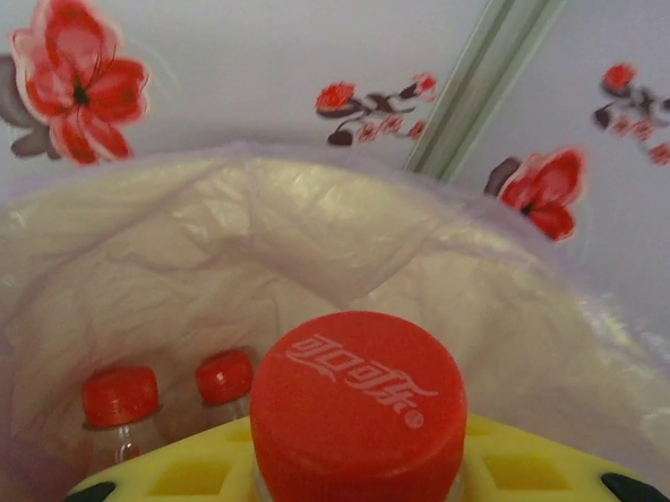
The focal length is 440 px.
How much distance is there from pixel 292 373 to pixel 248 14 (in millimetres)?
267

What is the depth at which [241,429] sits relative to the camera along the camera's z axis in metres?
0.082

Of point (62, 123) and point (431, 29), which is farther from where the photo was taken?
point (431, 29)

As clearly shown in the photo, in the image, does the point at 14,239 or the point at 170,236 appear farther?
the point at 170,236

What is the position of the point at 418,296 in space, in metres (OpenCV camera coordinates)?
(0.041, 0.023, 0.217)

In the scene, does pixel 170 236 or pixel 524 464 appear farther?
pixel 170 236

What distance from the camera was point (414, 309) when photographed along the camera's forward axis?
0.220m

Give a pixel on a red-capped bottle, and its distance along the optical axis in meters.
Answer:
(359, 409), 0.061 meters

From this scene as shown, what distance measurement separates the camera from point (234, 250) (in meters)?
0.192

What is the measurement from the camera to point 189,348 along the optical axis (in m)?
0.227

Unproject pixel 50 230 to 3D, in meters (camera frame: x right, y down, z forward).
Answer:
(-0.086, -0.006, 0.135)

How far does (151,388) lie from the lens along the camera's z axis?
0.657 feet

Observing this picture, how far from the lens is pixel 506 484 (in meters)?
0.067

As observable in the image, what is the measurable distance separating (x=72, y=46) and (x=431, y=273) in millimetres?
240

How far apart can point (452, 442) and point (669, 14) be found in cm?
29.5

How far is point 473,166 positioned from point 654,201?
0.153 meters

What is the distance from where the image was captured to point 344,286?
216 millimetres

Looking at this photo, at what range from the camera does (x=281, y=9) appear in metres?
0.277
